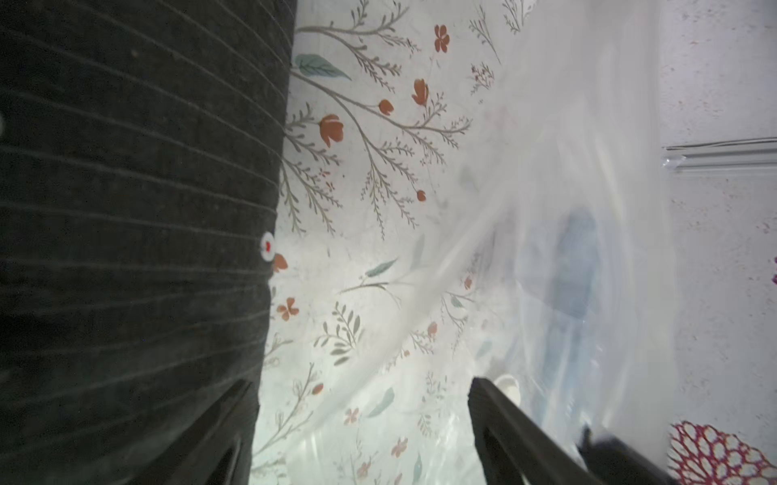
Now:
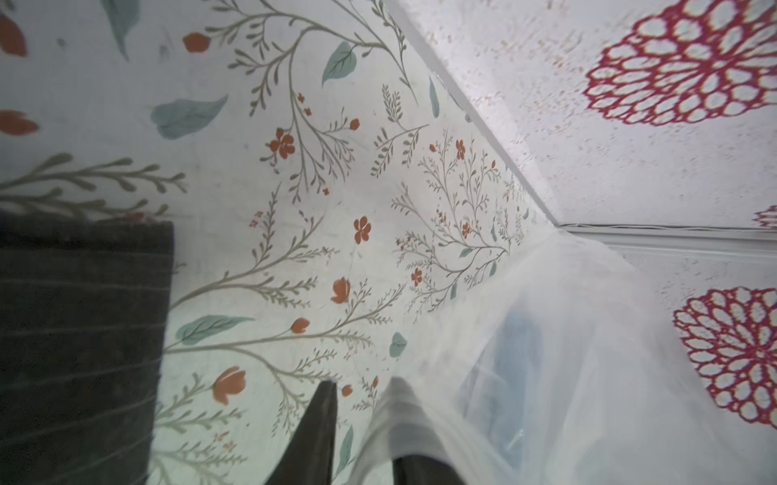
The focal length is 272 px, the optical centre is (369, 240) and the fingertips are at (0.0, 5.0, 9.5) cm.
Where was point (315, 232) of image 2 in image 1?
[401, 19]
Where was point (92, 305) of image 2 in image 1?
out of view
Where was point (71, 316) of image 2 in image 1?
out of view
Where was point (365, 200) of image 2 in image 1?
[445, 8]
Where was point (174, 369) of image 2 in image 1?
[294, 90]
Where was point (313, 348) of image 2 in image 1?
[396, 136]
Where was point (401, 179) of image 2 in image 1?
[479, 2]
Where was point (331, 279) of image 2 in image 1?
[412, 76]
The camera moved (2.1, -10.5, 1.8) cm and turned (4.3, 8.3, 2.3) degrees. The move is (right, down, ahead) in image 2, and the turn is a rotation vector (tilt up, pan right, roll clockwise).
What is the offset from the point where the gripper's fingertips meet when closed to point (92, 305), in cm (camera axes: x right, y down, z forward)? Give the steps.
In image 1: out of view, so can't triangulate
Depth by eye: about 8.9 cm
Right of the camera = (x - centre x) * depth / focal length = (92 - 369) * 8.9 / 272 = -9.1 cm
Down from the camera = (y - centre y) * depth / focal length = (305 - 240) * 8.9 / 272 = 2.1 cm
From the fingertips = (right, down, depth) - fingertips = (-9.1, 2.1, 8.9) - (0.0, 5.0, 9.5) = (-9.1, -2.9, -0.6) cm
Between the fingers? no
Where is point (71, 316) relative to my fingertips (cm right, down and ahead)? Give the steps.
In image 1: out of view, so can't triangulate
Depth by eye: about 8.5 cm
Right of the camera = (x - centre x) * depth / focal length = (71 - 369) * 8.5 / 272 = -9.3 cm
Down from the camera = (y - centre y) * depth / focal length = (316 - 240) * 8.5 / 272 = 2.4 cm
From the fingertips = (right, down, depth) - fingertips = (-9.3, 2.4, 8.5) - (0.0, 5.0, 9.5) = (-9.3, -2.6, -1.0) cm
Between the fingers? no
